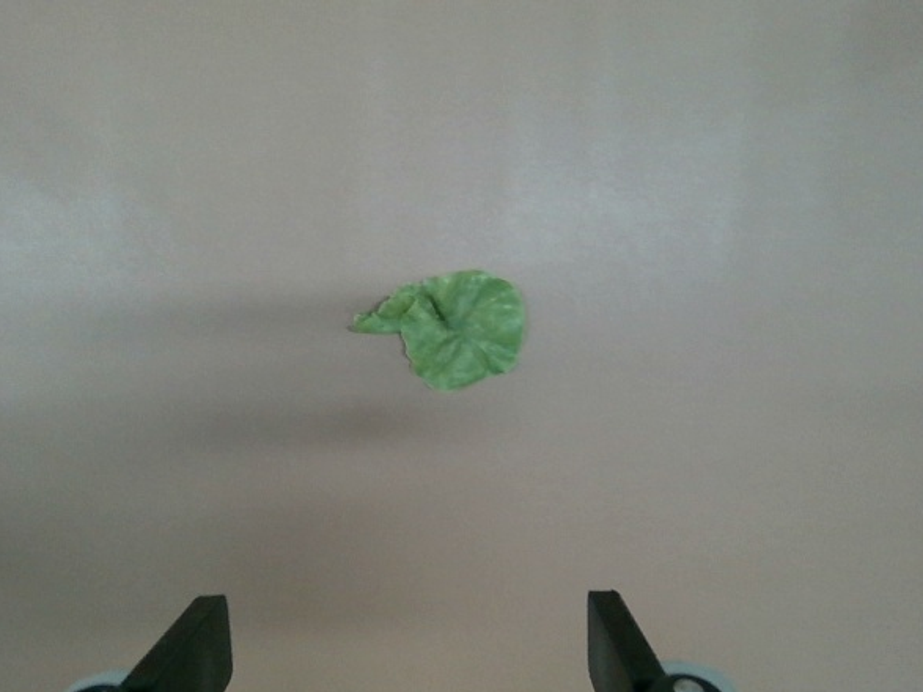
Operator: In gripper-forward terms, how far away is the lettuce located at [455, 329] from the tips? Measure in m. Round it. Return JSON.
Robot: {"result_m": 0.39}
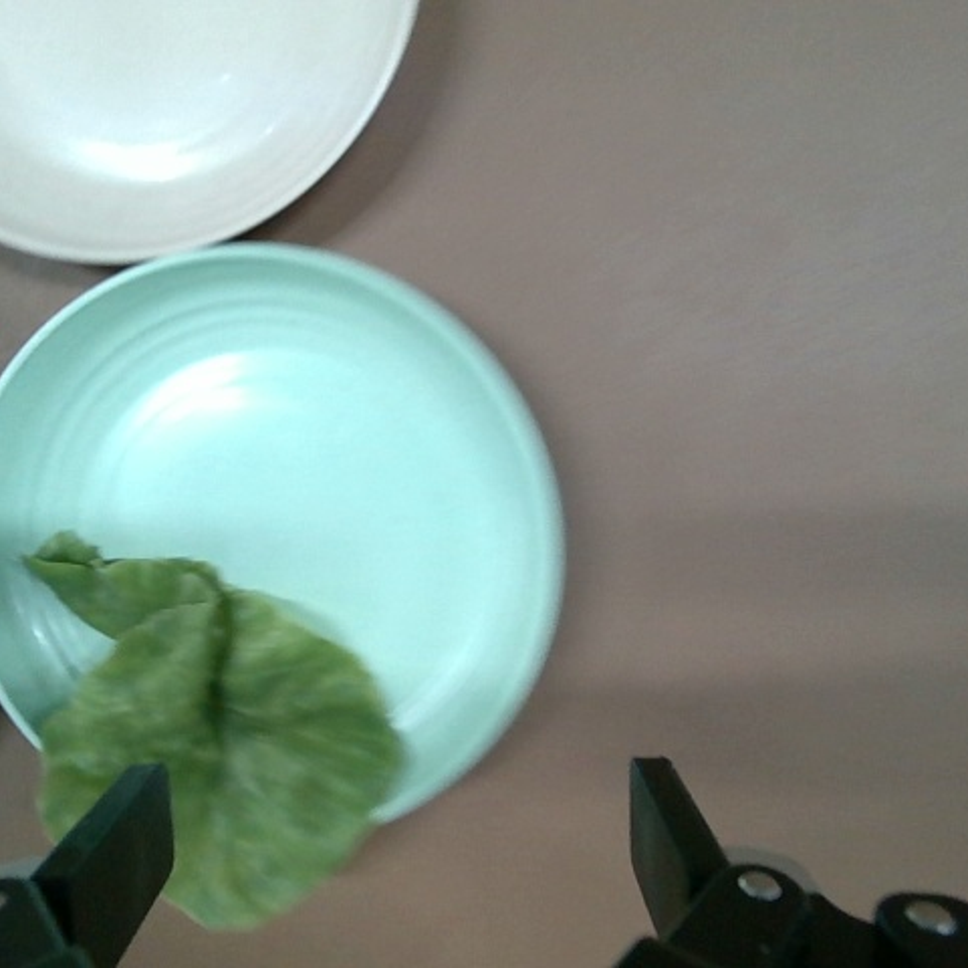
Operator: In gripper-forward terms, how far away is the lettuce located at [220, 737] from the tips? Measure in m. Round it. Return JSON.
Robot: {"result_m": 0.11}
